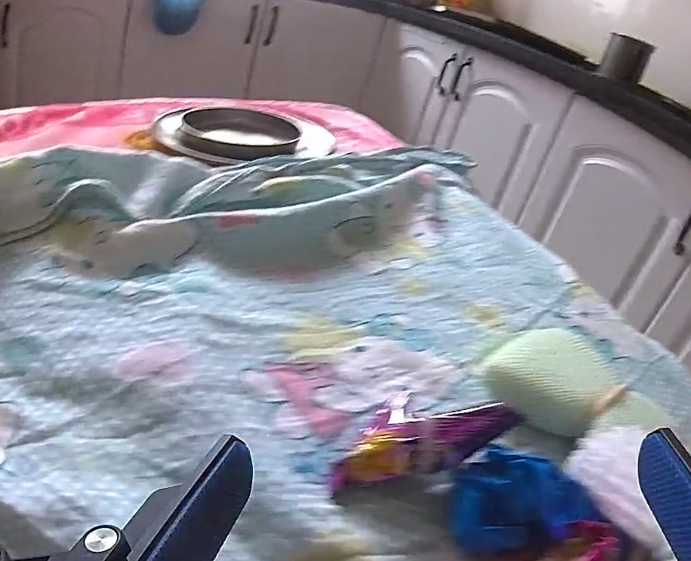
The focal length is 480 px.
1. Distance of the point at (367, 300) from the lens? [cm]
It's about 30 centimeters away.
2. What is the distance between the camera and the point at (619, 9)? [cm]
The camera is 121 centimeters from the point at (619, 9).
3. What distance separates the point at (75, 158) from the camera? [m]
Maybe 0.29 meters.
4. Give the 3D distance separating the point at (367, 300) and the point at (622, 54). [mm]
It's about 1169 millimeters.
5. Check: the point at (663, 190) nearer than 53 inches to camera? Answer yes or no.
yes
